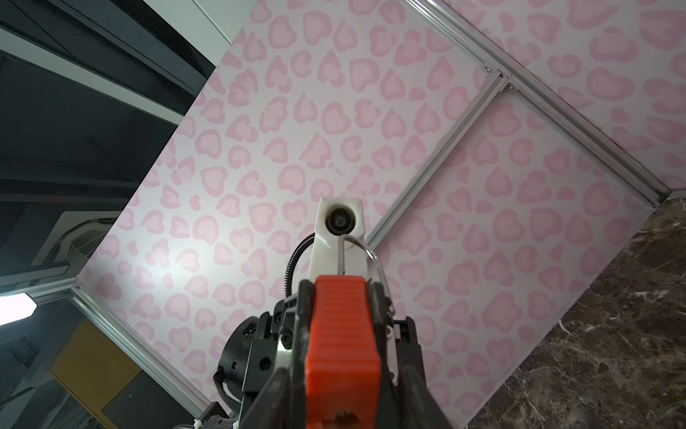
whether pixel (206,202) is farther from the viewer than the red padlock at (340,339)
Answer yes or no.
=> yes
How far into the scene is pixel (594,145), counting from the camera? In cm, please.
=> around 58.2 centimeters
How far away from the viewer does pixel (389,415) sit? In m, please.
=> around 0.087 meters
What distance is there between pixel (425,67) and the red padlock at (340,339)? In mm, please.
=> around 683 millimeters
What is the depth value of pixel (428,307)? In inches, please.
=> around 25.9 inches
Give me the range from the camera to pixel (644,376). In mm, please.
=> around 378 millimeters
